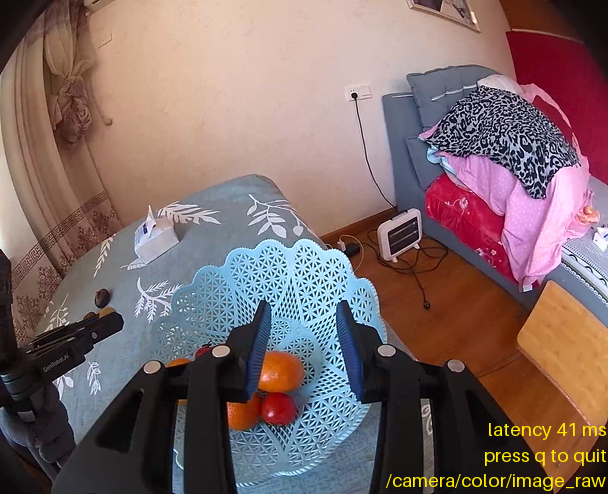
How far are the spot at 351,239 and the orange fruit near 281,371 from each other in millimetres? 1436 mm
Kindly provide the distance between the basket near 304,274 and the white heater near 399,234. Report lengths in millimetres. 1159 mm
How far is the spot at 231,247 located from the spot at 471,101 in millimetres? 1514 mm
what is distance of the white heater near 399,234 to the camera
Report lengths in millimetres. 1235 mm
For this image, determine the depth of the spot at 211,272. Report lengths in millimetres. 242 mm
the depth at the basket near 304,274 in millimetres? 221 mm
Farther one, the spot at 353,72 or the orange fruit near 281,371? the spot at 353,72
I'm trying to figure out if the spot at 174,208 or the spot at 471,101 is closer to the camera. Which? the spot at 174,208
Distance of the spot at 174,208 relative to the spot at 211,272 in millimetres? 433 mm
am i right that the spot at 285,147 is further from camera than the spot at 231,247 yep
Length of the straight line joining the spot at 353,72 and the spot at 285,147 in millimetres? 641 mm
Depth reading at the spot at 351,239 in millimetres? 1533 mm
